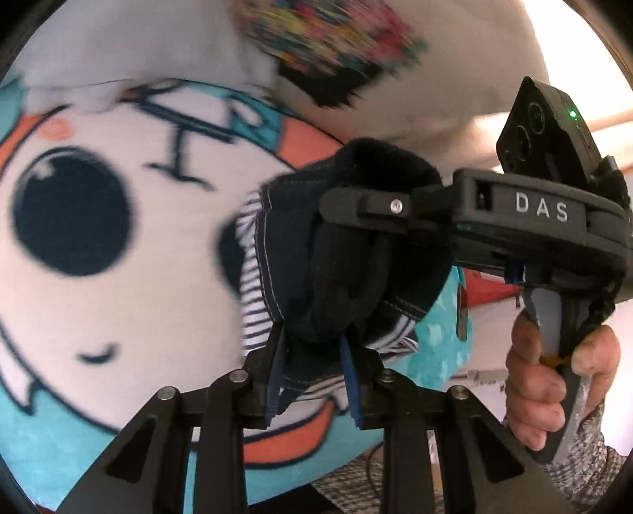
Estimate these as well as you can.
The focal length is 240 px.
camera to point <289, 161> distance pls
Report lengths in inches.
8.7 inches.

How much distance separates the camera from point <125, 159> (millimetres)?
115 millimetres.

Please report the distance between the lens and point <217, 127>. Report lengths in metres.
0.170 metres.

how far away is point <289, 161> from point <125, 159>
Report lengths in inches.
5.9 inches.

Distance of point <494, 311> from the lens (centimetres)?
76.8 centimetres.

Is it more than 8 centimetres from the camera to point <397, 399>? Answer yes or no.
No.

